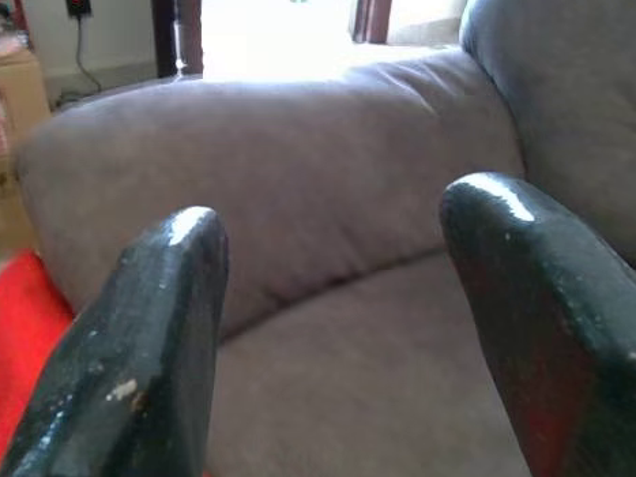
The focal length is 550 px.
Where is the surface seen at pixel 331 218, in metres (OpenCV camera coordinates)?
(0.012, -0.018, 0.518)

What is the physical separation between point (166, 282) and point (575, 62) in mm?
661

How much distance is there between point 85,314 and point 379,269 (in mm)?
501

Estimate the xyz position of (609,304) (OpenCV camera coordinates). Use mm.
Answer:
(32, 7, 62)

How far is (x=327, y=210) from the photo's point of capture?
20.36 inches

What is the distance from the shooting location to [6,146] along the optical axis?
1.071 m

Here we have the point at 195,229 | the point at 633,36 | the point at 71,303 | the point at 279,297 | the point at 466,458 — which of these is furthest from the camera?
the point at 633,36

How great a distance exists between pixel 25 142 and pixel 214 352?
1.582 ft

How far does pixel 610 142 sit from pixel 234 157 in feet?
1.328

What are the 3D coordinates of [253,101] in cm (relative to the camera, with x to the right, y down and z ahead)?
(-6.3, -13.4, 53.8)

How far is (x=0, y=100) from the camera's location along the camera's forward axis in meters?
1.024

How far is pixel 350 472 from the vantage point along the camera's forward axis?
1.215 ft

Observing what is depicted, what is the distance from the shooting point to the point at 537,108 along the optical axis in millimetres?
651

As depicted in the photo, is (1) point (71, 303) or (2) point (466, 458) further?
(1) point (71, 303)

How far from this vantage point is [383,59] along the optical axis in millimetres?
705

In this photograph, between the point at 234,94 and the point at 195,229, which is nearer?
the point at 195,229

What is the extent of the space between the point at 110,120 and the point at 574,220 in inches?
18.50

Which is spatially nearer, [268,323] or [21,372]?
[21,372]

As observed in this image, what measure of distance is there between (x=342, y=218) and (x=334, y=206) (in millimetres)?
14

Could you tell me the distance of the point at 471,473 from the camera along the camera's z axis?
37.0 cm

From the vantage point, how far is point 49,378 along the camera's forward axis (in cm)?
5.8

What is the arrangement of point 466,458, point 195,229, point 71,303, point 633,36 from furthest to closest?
point 633,36, point 71,303, point 466,458, point 195,229

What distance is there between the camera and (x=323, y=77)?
614 millimetres
